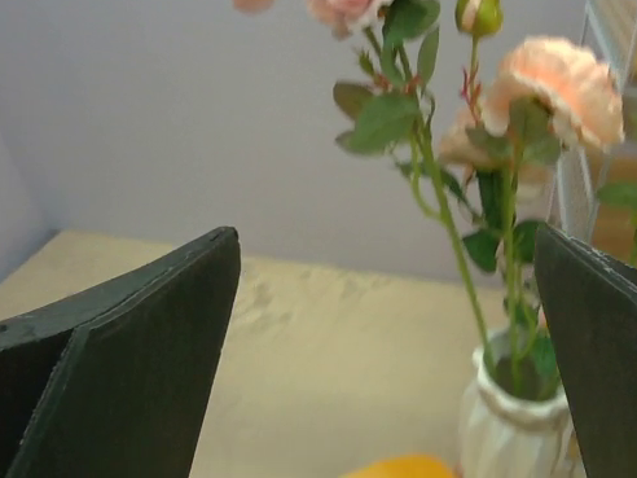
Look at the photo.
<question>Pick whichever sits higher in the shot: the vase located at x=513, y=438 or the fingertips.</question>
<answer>The fingertips.</answer>
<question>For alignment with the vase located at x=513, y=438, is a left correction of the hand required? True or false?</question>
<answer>False.</answer>
